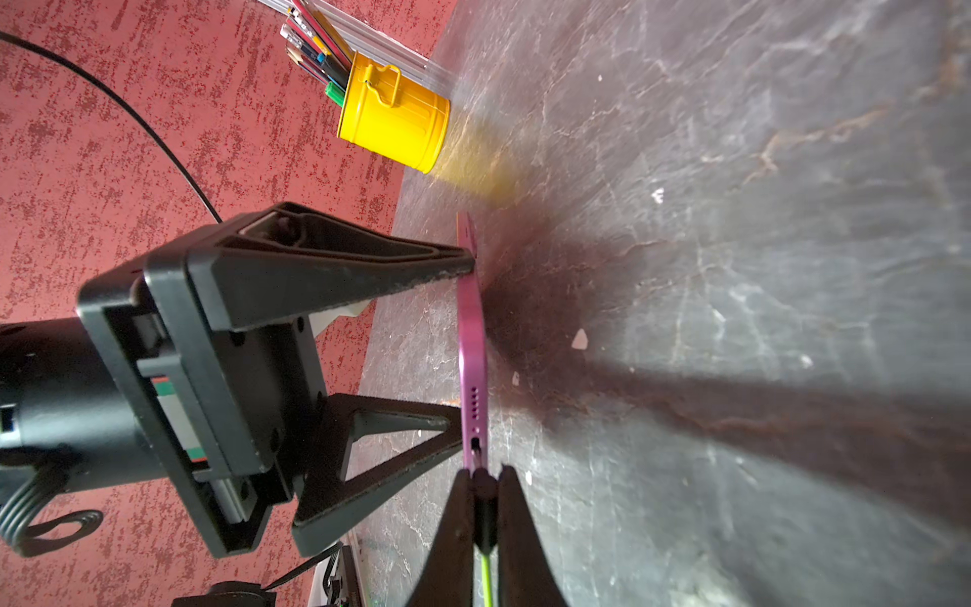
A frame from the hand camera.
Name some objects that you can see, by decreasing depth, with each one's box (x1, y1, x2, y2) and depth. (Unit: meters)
1. yellow metal bucket: [338, 53, 450, 173]; 0.386 m
2. pencil: [287, 47, 347, 95]; 0.358 m

